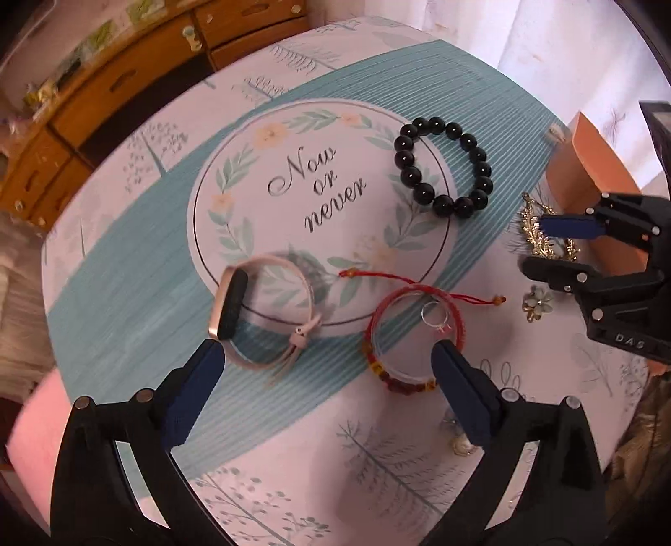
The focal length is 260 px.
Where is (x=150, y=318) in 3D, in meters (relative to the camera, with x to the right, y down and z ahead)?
(-0.134, 0.041, 0.156)

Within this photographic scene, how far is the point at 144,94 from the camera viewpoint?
1.562 feet

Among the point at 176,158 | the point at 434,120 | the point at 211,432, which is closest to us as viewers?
the point at 211,432

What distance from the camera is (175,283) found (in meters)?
0.163

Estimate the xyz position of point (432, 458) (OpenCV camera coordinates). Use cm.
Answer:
(6.5, 12.2, 11.8)

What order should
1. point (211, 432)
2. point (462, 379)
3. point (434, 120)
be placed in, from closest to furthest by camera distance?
point (462, 379) → point (211, 432) → point (434, 120)

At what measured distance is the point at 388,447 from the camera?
0.405 feet

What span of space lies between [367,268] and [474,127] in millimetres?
179

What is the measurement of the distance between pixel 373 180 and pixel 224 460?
223 mm

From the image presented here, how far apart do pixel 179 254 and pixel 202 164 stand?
0.083 m

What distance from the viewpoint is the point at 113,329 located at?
15.5 cm

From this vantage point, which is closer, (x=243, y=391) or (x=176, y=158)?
(x=243, y=391)

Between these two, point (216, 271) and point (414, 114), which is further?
point (414, 114)

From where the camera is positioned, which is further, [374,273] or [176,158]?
[176,158]

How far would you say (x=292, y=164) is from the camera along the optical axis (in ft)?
0.609

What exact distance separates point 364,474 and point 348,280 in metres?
0.126

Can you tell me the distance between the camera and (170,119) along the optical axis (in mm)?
224

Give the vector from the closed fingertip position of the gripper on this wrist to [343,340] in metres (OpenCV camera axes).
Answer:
(0.009, 0.010, 0.015)

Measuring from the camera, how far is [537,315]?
13.8 centimetres

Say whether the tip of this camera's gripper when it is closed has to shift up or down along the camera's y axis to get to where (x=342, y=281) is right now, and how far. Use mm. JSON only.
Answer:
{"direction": "up", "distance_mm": 24}

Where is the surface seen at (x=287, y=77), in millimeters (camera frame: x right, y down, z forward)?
(-45, -204, 226)

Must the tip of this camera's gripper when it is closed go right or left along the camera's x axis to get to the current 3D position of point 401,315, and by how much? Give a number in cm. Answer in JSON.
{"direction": "right", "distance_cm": 4.4}

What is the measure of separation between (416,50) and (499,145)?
0.615 feet

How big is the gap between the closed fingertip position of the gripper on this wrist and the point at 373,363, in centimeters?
3.2

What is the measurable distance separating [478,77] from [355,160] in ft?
0.774

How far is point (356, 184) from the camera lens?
0.578 feet

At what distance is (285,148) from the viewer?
0.627ft
